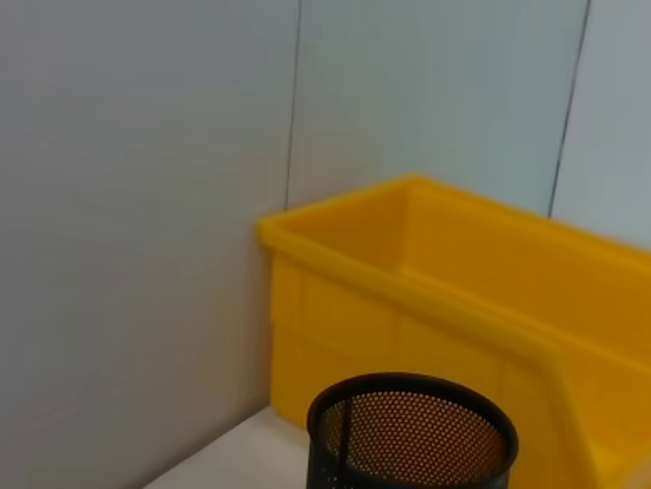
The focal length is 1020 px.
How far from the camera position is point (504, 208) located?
600mm

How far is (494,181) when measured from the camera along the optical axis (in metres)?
0.804

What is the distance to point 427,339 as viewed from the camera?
1.605ft

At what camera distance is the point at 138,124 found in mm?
456

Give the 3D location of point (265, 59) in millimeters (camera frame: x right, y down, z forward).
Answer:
(-31, -94, 518)

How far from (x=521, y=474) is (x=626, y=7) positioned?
501 millimetres

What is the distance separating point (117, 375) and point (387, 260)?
0.206m

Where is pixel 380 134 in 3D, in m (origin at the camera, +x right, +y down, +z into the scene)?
(0.034, -0.068, 0.633)

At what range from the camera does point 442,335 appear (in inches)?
18.98

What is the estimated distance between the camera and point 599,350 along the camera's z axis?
57.2 centimetres

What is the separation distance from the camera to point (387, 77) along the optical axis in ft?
2.038

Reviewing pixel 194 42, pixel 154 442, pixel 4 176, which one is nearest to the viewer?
pixel 4 176

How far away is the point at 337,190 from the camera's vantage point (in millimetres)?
609

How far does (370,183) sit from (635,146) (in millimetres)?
336

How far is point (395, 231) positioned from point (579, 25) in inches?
13.13

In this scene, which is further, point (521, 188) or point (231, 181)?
point (521, 188)

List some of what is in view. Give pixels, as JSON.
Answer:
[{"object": "bin", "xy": [516, 329]}]

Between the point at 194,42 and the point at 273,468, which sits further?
the point at 273,468
